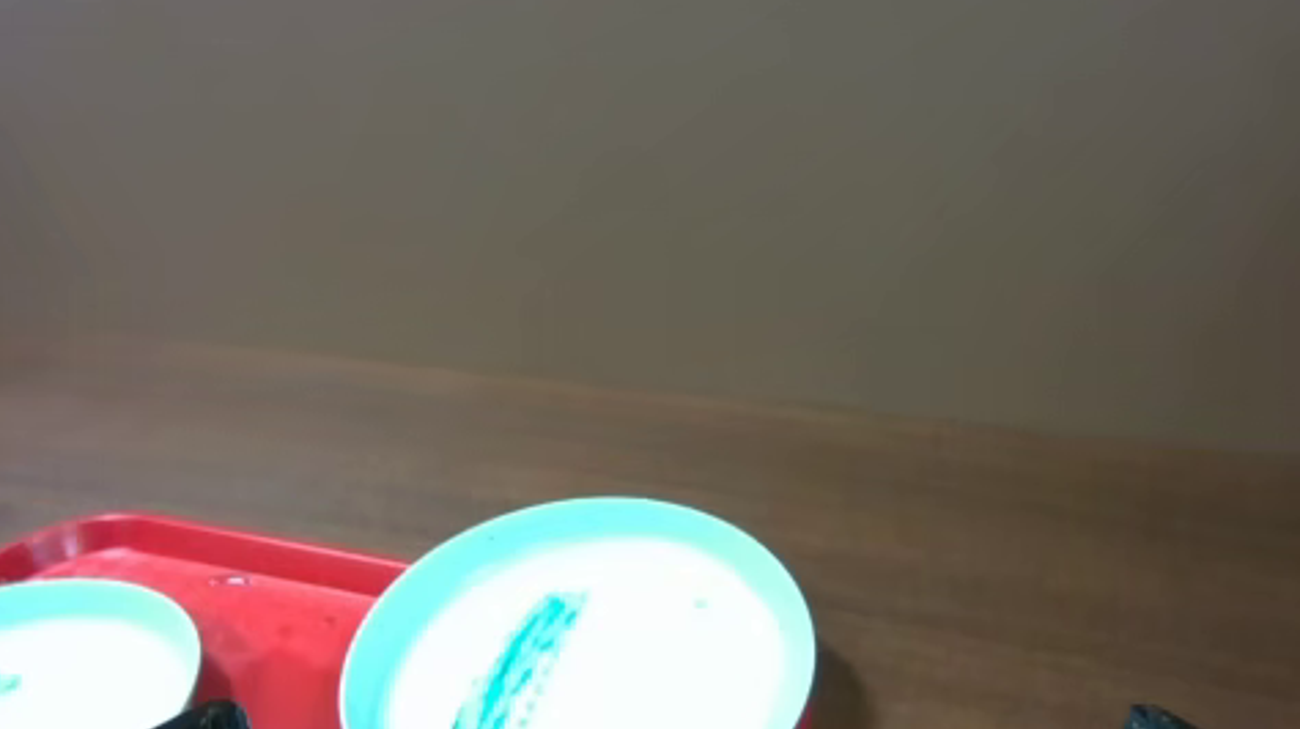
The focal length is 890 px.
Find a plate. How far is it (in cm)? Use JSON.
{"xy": [577, 667], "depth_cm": 36.3}
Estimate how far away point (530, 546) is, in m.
0.42
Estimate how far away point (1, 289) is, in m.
0.80
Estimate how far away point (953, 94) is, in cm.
53.2
